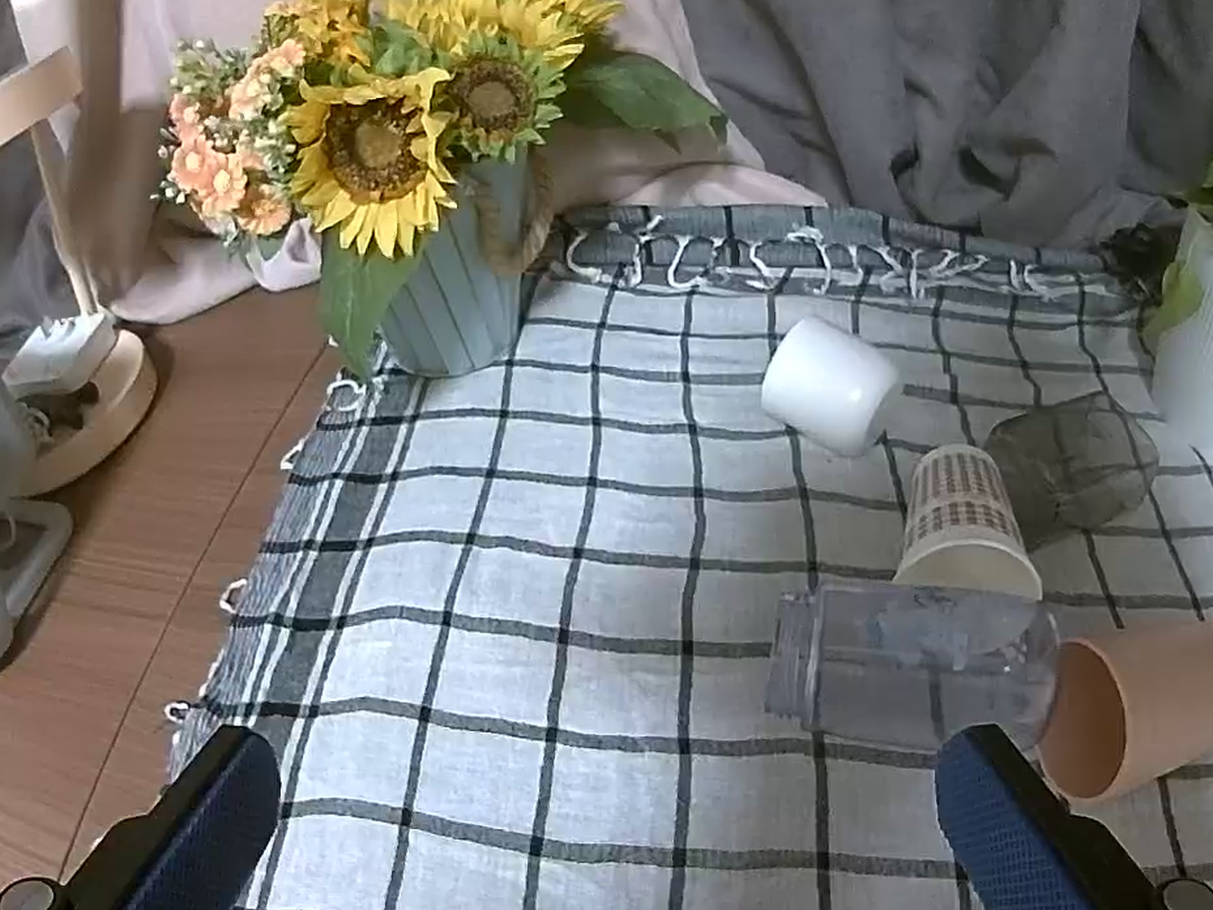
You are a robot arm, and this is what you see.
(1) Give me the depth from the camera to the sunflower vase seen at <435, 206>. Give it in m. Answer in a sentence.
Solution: The camera is separated from the sunflower vase seen at <435, 206> by 0.361 m.
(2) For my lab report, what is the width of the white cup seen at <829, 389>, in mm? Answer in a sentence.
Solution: The estimated width of the white cup seen at <829, 389> is 68 mm.
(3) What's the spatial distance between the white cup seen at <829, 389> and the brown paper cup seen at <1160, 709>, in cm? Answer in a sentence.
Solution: From the white cup seen at <829, 389> to the brown paper cup seen at <1160, 709> it is 24.6 cm.
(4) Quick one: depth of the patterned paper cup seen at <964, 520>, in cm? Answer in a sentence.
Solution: Measured from the camera, the patterned paper cup seen at <964, 520> is 33.9 cm away.
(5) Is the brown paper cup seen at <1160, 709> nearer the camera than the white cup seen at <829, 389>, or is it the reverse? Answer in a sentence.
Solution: Looking at the brown paper cup seen at <1160, 709> and the white cup seen at <829, 389>, the camera sits closer to the brown paper cup.
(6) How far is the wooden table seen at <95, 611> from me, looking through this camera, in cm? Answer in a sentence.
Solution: The z-distance from the camera to the wooden table seen at <95, 611> is 42.1 cm.
